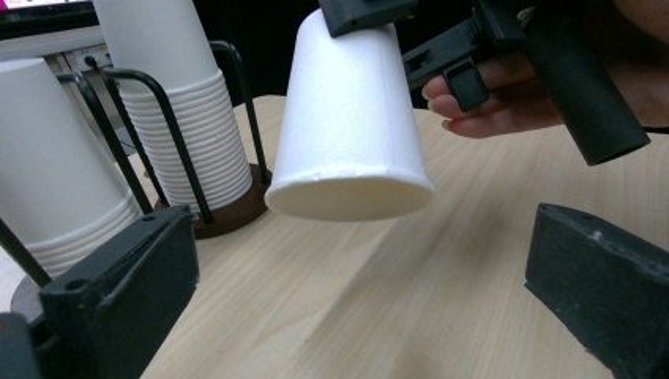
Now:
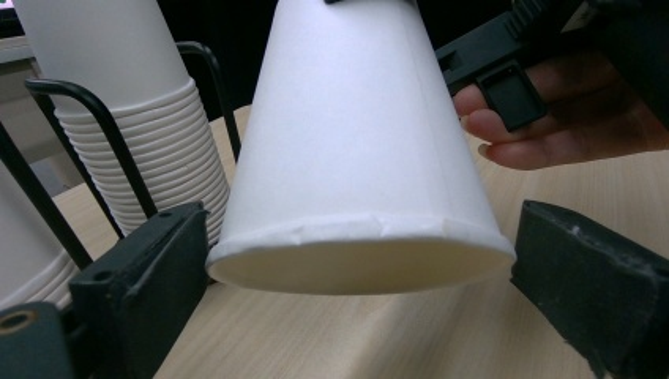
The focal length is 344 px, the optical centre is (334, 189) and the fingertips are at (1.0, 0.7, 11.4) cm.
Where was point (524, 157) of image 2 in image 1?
[474, 129]
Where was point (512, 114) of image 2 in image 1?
[466, 98]
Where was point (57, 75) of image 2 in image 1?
[126, 64]
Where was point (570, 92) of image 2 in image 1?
[509, 81]
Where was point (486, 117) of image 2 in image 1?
[447, 100]
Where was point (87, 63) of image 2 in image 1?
[147, 55]
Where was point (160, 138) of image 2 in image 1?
[197, 114]
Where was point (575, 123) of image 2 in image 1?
[514, 104]
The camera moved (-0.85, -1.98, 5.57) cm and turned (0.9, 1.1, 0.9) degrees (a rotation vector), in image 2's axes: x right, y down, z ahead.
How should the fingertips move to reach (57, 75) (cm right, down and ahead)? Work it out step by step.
Same point in image 1: (126, 64)
Lens distortion: small
Without the rotation = (126, 64) rotated by (-0.9, -1.1, -0.9) degrees = (116, 72)
Parallax in x = 116 - 57 = 59 px
Pixels from centre = 116 - 334 = -218 px
Depth = (focal length * move right - pixels from centre * move ahead) / parallax = (344 * (-0.85) - (-218) * 5.57) / 59 = (-292.4 - (-1214.26)) / 59 = 921.86 / 59 = 15.6 cm
Right of the camera ~ -12.7 cm
Down from the camera ~ -5.3 cm
From the fingertips = (right, down, depth) - fingertips = (-12.7, -5.3, 15.6) - (1.0, 0.7, 11.4) = (-13.7, -6.0, 4.2) cm
If I closed now, would that point be between the fingertips? no
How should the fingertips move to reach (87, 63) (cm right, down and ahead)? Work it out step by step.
Same point in image 1: (147, 55)
Lens distortion: small
Without the rotation = (147, 55) rotated by (-0.9, -1.1, -0.9) degrees = (137, 63)
Parallax in x = 137 - 87 = 50 px
Pixels from centre = 137 - 334 = -197 px
Depth = (focal length * move right - pixels from centre * move ahead) / parallax = (344 * (-0.85) - (-197) * 5.57) / 50 = (-292.4 - (-1097.29)) / 50 = 804.89 / 50 = 16.1 cm
Right of the camera ~ -11.7 cm
Down from the camera ~ -6.0 cm
From the fingertips = (right, down, depth) - fingertips = (-11.7, -6.0, 16.1) - (1.0, 0.7, 11.4) = (-12.7, -6.7, 4.7) cm
If I closed now, would that point be between the fingertips? no
